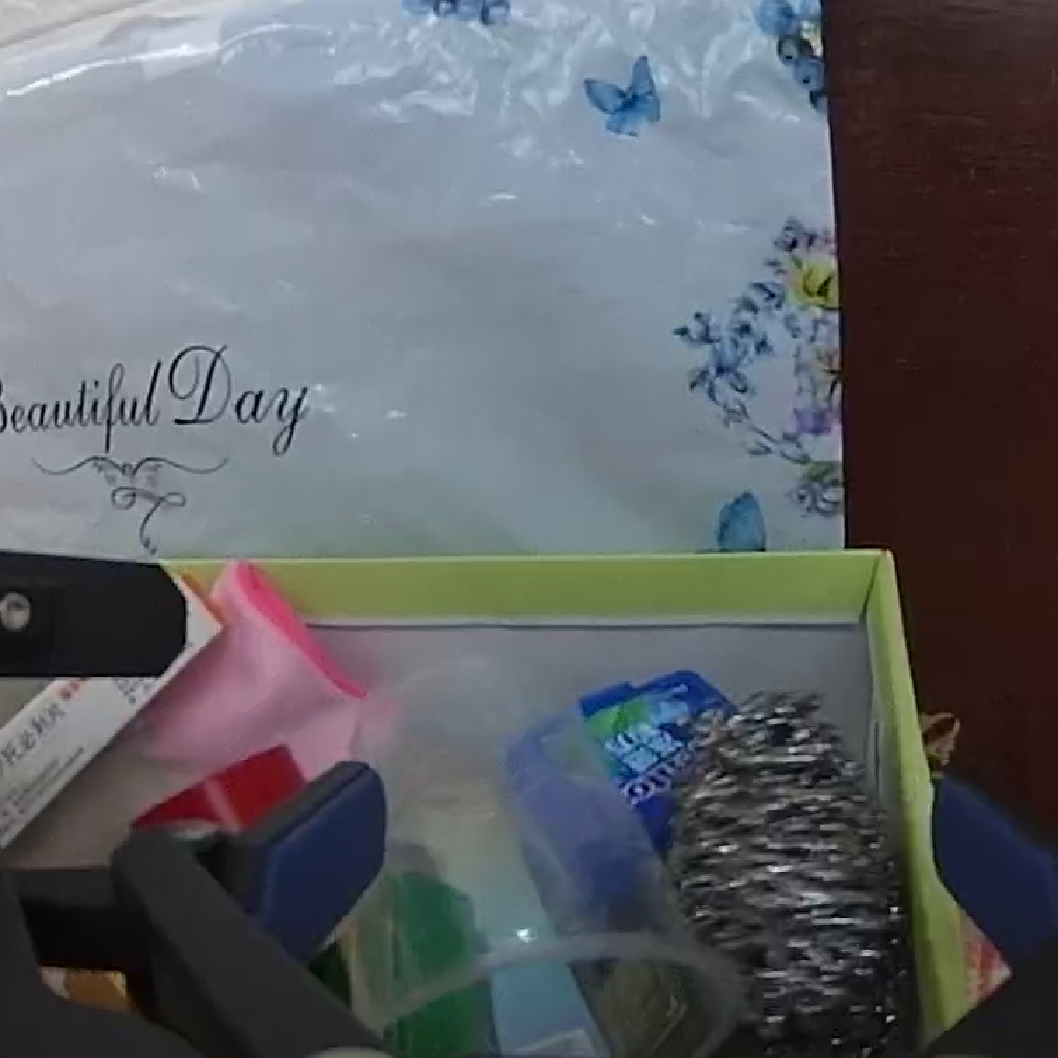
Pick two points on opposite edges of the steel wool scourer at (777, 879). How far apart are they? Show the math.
Physical size ≈ 4.0 cm
Opposite edges: (672, 901), (897, 856)
Size in the image = √((897 − 672)² + (901 − 856)²) = 229 px
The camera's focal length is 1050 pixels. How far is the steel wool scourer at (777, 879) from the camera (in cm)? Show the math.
Distance from the camera = focal length × physical size ÷ size in the image = 1050 × 4.0 ÷ 229 = 18.3 cm
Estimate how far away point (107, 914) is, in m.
0.078
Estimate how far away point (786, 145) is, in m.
0.240
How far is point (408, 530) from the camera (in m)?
0.307
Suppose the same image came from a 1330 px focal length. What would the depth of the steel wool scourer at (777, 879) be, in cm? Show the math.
Distance from the camera = focal length × physical size ÷ size in the image = 1330 × 4.0 ÷ 229 = 23.2 cm
